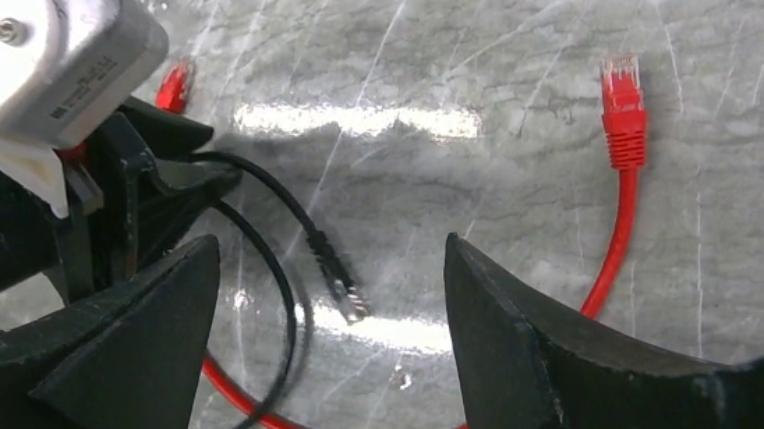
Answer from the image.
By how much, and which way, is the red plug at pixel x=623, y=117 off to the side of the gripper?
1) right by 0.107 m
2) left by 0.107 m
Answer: 1)
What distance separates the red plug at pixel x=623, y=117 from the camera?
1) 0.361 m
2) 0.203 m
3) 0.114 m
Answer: 2)
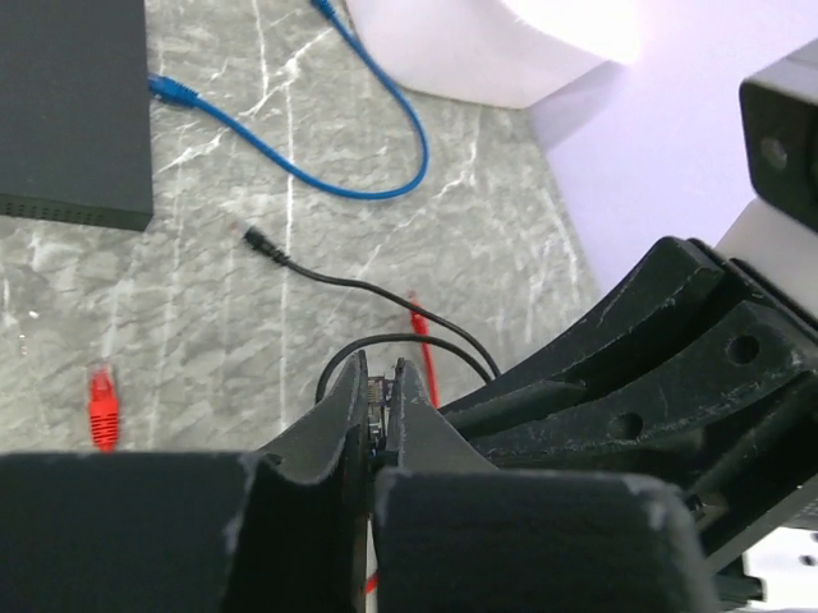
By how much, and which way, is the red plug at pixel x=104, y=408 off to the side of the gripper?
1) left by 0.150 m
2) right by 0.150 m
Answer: 1)
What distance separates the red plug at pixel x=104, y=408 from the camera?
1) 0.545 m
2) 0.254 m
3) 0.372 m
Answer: 2)
